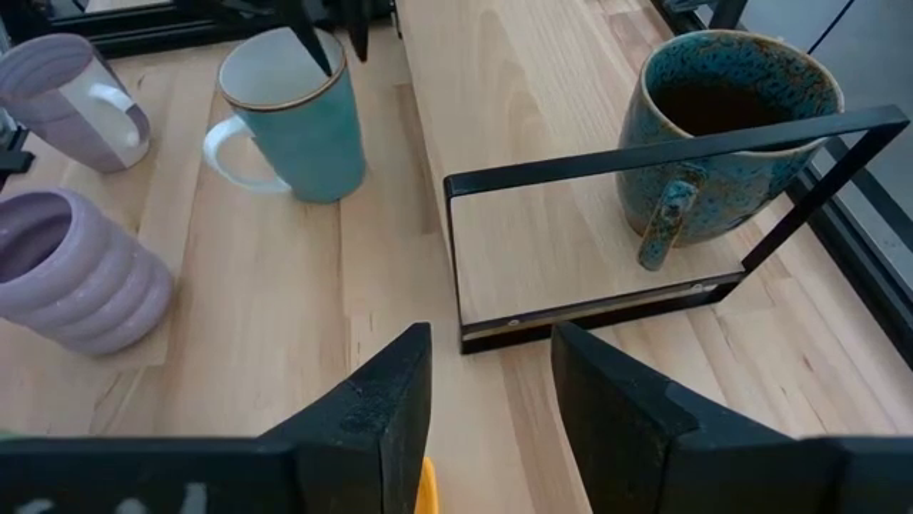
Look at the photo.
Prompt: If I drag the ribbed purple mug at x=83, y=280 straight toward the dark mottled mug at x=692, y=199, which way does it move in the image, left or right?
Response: Right

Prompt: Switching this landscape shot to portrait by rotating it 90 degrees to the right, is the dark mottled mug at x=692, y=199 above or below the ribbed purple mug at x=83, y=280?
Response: Below

